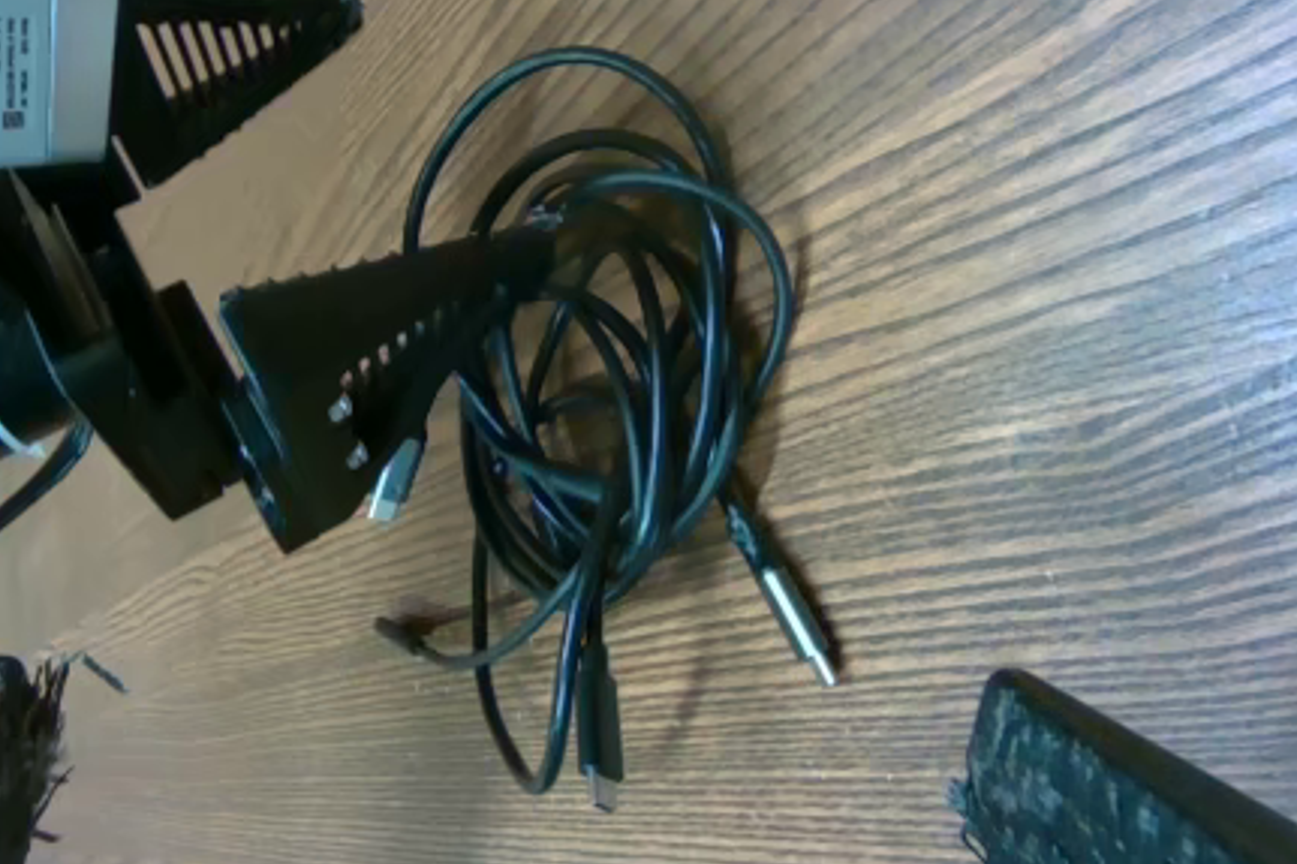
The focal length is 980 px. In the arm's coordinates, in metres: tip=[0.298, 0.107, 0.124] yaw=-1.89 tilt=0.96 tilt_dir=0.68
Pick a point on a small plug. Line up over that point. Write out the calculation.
Small plug: at (603, 763)
Spot straight below the gripper: (1086, 562)
Offset right in the image ~ -0.110 m
Offset up in the image ~ -0.065 m
Image right, in the arm's axes = (cos(yaw), sin(yaw)) = (cos(-1.89), sin(-1.89)) = (-0.314, -0.949)
Image up, in the arm's axes = (-sin(yaw), cos(yaw)) = (0.949, -0.314)
Move = offset right * image right + offset up * image up = -0.110 * (-0.314, -0.949) + (-0.065) * (0.949, -0.314) = (-0.027, 0.125) m
New position = tip + move = (0.298, 0.107) + (-0.027, 0.125) = (0.271, 0.232) m
Distance to move = sqrt((-0.027)**2 + 0.125**2) = 0.128 m
Lined up before the move (within 0.02 m)? 0.128 >= 0.02, so no
